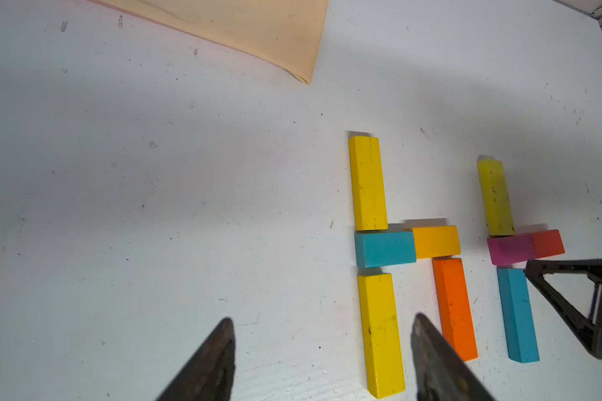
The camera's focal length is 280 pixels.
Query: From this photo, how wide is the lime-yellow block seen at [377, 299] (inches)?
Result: 1.3 inches
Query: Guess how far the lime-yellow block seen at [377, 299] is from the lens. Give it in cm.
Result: 25.6 centimetres
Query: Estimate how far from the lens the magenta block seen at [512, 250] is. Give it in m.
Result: 0.336 metres
